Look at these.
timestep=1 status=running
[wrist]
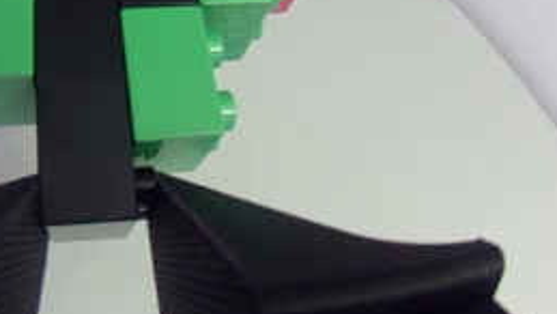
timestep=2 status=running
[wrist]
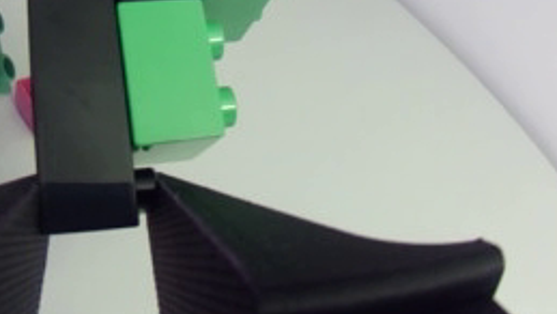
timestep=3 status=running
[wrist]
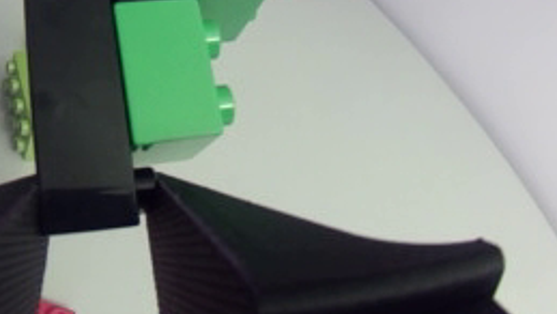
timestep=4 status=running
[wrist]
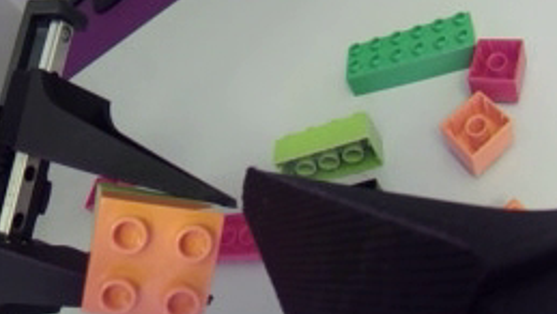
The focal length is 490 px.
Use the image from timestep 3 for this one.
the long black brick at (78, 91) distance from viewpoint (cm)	10.4
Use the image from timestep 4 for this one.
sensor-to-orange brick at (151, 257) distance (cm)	11.5
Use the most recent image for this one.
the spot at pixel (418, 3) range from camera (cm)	36.4
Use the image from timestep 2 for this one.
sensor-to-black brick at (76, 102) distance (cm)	10.5
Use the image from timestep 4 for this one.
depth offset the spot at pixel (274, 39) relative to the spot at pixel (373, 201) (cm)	35.2
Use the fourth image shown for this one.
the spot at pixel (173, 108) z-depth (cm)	45.4
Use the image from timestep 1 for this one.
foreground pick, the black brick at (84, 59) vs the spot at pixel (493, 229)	black brick at (84, 59)
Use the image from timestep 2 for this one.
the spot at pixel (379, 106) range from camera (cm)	45.2
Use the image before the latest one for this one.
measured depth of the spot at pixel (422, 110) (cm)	55.5
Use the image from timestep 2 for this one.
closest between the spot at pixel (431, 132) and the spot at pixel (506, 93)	spot at pixel (431, 132)
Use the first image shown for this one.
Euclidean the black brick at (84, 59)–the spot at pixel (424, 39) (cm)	41.7
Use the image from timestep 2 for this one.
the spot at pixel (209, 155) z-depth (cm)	32.6
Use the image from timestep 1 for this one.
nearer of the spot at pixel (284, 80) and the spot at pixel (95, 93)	spot at pixel (95, 93)
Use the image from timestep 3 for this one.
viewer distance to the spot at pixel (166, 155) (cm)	12.7
